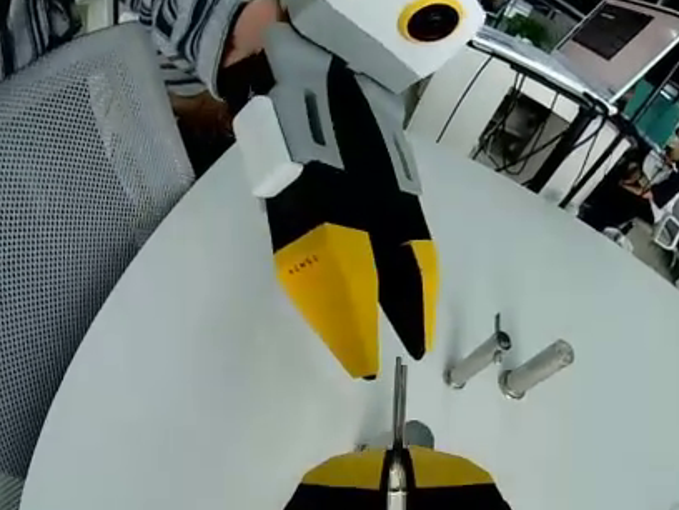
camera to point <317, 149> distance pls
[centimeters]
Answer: 11.2
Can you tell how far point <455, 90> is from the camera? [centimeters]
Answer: 171.8
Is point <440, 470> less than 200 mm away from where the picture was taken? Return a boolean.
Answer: true
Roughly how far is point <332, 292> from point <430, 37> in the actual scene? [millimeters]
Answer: 112
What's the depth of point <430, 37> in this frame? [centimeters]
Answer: 12.5
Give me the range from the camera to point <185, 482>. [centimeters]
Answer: 15.0
